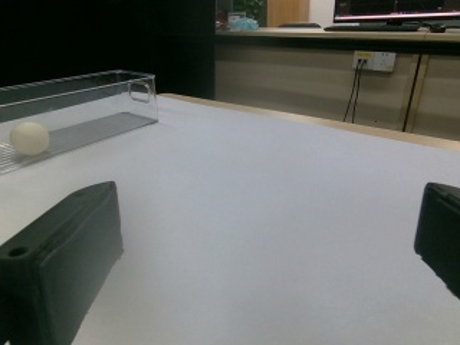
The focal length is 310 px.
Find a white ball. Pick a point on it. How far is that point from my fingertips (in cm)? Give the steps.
Where the fingertips would meet: pixel (262, 190), depth ≈ 11.2 cm
White ball: pixel (29, 138), depth ≈ 35.8 cm
Forward = object depth - fingertip depth = 35.8 - 11.2 = 24.6 cm
Right of the fingertips ≈ -24.9 cm
Down from the fingertips ≈ -4.5 cm
Total distance = √(forward² + right² + down²) = √(24.6² + (-24.9)² + (-4.5)²) = 35.3 cm
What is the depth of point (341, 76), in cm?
148.8
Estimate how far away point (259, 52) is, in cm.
168.2
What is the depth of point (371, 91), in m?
1.442
